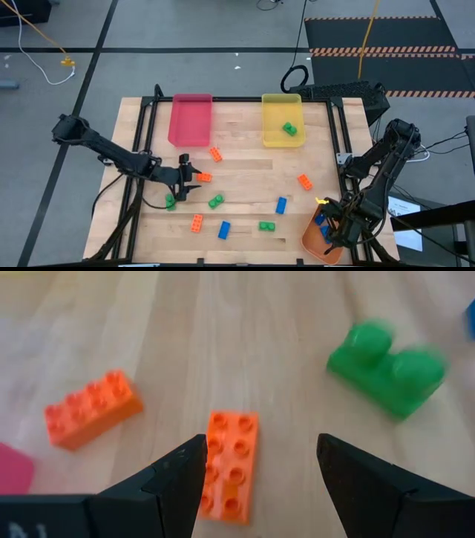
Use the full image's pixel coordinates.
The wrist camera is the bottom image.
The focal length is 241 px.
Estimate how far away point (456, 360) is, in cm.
17.2
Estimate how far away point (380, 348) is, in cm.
14.5
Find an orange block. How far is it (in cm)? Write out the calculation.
Pixel: (231, 465)
Endpoints: (225, 521), (233, 412)
Size in pixels = sqrt((233 - 225)^2 + (521 - 412)^2) = 109 px
True size ≈ 6.3 cm
Depth = focal length * true size / size in pixels = 241 * 6.3 / 109 = 13.9 cm
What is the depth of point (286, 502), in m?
0.14
